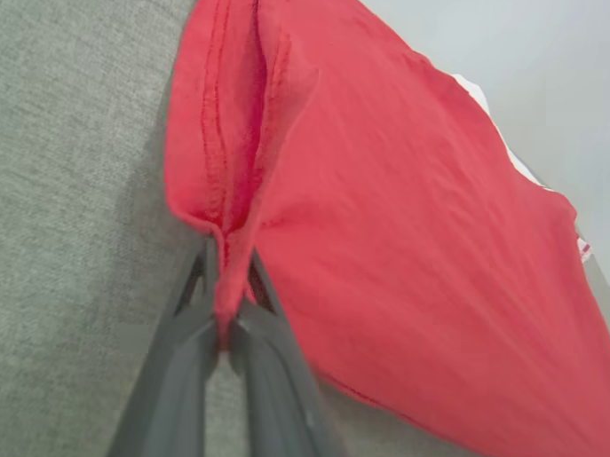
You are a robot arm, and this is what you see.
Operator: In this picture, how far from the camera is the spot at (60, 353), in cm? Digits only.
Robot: 9.3
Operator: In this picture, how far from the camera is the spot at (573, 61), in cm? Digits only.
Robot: 74.5
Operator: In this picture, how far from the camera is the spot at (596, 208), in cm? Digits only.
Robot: 106.4
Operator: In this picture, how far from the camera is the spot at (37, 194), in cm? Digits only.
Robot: 10.2
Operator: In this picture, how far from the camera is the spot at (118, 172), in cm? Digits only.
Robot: 12.3
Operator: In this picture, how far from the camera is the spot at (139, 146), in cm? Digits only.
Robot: 13.2
